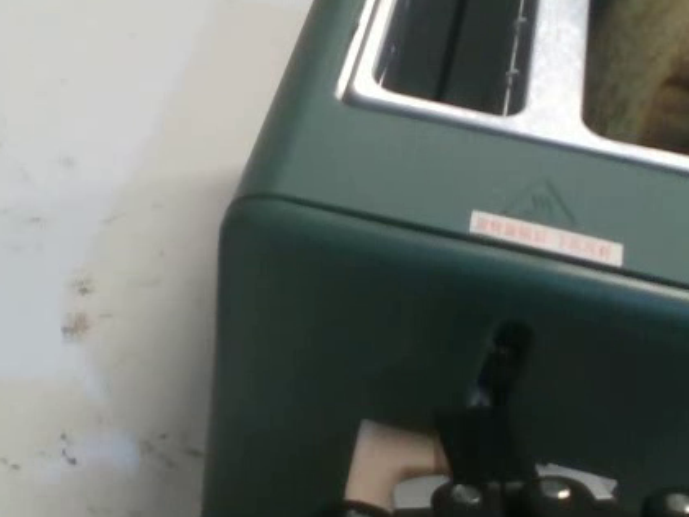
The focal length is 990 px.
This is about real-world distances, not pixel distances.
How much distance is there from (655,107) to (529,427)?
0.277ft

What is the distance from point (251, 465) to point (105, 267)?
0.16 m

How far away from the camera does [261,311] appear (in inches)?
8.30

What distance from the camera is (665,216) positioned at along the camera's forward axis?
0.21 metres

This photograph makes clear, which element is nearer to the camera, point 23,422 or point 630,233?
point 630,233

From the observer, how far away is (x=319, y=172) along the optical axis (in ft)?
0.67

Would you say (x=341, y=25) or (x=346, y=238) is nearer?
(x=346, y=238)

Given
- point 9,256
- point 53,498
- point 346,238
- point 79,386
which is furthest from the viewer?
point 9,256

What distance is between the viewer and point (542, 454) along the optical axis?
0.23m

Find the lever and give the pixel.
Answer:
(393, 465)

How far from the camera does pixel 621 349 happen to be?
201 mm

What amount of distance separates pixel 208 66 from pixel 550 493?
0.38m

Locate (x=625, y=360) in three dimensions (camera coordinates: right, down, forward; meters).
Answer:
(0.057, 0.021, 0.202)

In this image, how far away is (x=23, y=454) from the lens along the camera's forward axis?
324 millimetres

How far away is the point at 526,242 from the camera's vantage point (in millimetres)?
197

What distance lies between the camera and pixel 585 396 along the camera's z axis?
0.697 ft

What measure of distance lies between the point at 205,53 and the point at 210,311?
17.1 cm

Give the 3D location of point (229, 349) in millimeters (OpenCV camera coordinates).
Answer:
(-26, 21, 222)
